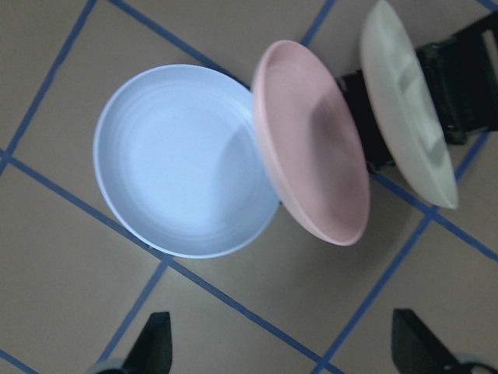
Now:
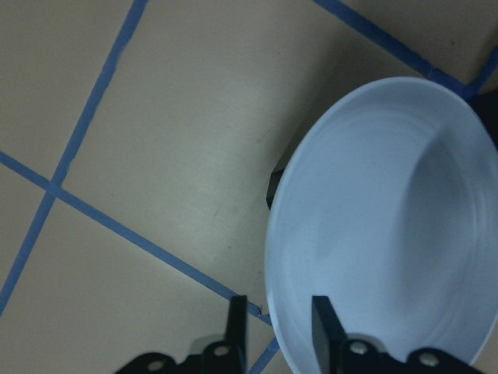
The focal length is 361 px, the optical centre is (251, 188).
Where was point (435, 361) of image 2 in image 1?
on the gripper
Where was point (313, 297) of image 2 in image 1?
on the gripper
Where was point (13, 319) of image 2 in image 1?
out of view
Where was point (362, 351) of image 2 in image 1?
on the gripper
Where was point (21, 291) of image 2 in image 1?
out of view
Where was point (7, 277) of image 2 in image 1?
out of view
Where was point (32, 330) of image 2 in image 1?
out of view
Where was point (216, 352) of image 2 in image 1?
on the gripper
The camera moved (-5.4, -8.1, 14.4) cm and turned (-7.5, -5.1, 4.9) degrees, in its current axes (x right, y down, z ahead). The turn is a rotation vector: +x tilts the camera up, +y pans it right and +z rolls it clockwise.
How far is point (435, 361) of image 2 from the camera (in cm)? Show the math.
Same point in image 1: it moves with the camera, so can't triangulate
Depth by eye: about 10.3 cm
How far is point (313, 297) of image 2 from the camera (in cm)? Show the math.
Same point in image 1: it moves with the camera, so can't triangulate
Depth by eye: about 15.3 cm
